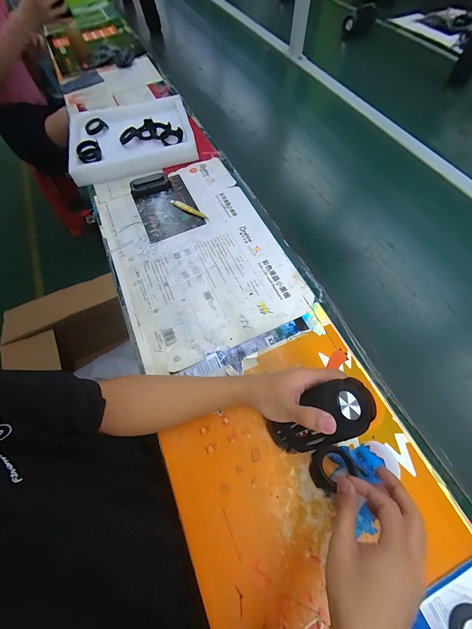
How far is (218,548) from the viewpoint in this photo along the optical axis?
331 millimetres

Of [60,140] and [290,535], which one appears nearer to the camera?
[290,535]

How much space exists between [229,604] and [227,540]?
0.064 meters

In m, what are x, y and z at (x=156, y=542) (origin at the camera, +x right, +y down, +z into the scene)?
(-0.106, 0.305, 0.314)

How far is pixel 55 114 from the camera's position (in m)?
1.103

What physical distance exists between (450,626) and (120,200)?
0.978m

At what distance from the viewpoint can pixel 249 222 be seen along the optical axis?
0.587 m

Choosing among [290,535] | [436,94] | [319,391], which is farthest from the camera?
[436,94]

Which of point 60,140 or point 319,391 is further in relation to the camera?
point 60,140

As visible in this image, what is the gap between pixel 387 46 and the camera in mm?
1080

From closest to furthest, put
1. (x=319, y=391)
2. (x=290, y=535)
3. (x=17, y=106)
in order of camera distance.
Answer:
(x=319, y=391) < (x=290, y=535) < (x=17, y=106)

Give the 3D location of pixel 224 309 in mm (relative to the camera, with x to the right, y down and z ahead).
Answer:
(-24, -11, 490)

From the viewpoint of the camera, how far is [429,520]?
1.100 feet

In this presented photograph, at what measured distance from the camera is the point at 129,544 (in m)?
0.274

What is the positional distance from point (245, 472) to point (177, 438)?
4.78 inches

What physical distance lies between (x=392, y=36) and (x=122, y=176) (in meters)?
1.412

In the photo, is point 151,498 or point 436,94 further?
point 436,94

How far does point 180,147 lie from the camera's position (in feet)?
2.194

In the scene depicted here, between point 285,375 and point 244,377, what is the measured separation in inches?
2.65

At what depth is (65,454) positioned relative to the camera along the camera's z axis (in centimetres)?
27.9

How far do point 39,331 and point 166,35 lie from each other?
5.259ft

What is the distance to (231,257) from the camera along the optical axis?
0.545 meters

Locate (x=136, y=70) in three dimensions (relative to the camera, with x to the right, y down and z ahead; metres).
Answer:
(-0.441, -1.081, 1.040)
